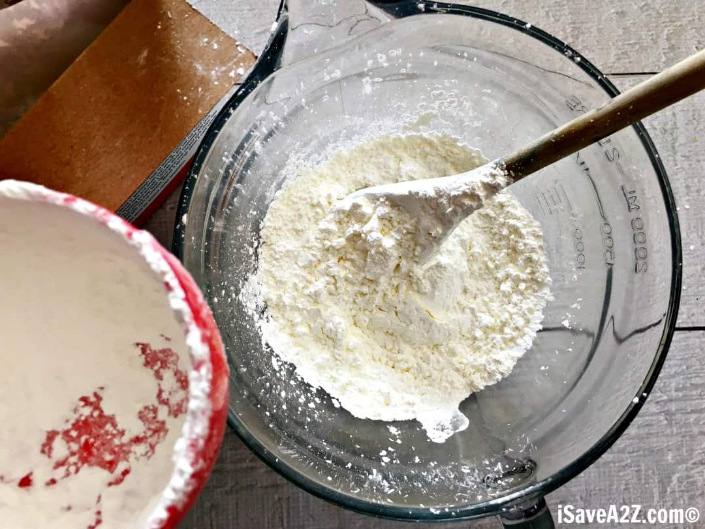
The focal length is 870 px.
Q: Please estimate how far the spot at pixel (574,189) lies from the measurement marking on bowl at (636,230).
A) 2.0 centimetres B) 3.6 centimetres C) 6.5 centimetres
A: B
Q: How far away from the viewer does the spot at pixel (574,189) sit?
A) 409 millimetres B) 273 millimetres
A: A
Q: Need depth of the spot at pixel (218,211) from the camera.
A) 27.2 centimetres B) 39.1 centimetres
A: B
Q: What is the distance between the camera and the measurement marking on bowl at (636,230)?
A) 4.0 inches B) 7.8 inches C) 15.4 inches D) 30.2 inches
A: C
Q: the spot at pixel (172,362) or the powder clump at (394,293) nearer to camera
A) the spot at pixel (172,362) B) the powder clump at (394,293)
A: A
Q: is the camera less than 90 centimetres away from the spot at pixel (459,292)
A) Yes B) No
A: A
